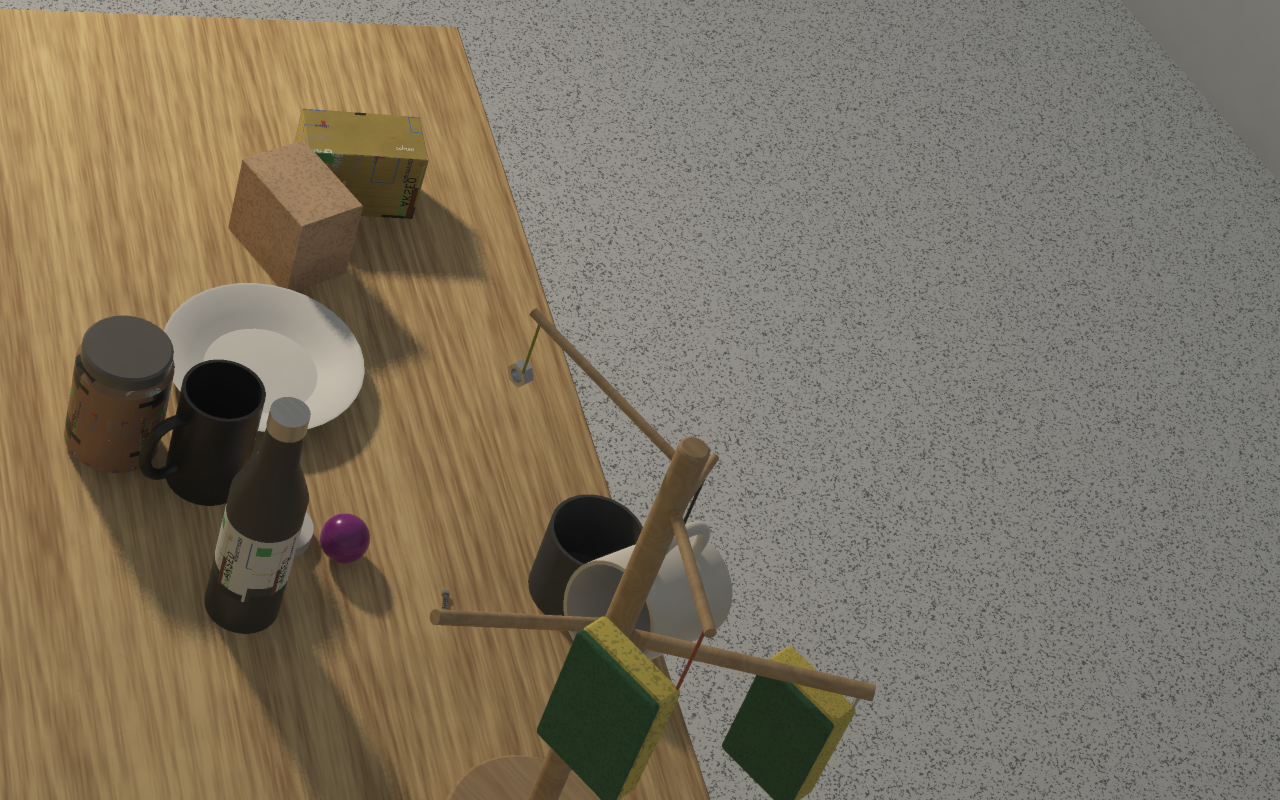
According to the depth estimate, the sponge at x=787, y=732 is 5.7 ft from the camera.
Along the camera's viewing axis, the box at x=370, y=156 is 7.4 ft out.
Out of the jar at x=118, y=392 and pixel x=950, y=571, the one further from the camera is pixel x=950, y=571.
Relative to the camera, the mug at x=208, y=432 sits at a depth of 6.4 ft.
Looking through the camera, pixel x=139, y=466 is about 6.5 ft away.
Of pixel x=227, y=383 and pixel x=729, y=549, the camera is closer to pixel x=227, y=383.
